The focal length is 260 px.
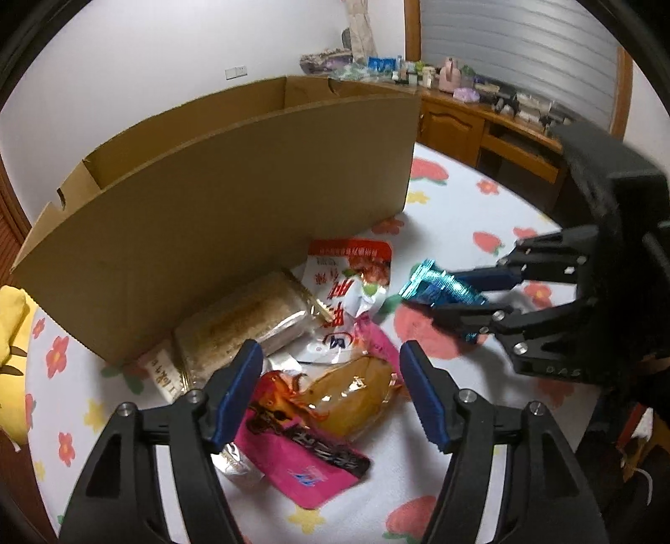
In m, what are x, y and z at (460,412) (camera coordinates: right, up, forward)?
(0.040, -0.043, 0.066)

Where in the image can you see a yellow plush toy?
(13, 322)

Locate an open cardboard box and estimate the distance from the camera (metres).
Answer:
(218, 201), 0.125 metres

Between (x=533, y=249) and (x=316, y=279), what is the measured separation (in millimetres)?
168

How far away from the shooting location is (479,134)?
0.945 m

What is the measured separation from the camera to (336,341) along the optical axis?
6.10 inches

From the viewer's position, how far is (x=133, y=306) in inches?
4.97

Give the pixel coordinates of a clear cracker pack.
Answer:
(243,322)

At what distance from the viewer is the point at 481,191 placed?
27.9 cm

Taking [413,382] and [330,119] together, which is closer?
[413,382]

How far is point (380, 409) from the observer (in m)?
0.113

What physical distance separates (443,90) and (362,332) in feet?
5.464

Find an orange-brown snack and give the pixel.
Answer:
(327, 402)

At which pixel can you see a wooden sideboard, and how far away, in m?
(482, 121), 0.892 m

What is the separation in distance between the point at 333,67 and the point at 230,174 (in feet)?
6.777

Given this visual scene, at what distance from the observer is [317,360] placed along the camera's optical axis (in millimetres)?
154

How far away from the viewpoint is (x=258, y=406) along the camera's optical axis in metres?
0.115

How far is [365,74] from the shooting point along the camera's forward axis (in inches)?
53.64

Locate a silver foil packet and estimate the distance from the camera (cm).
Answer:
(239, 465), 10.2 cm

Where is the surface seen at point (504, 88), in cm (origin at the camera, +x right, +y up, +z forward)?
(86.7, 95.9, 81.0)

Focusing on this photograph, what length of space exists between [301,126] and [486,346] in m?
0.185

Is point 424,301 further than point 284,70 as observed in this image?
No

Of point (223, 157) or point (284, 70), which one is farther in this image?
point (284, 70)
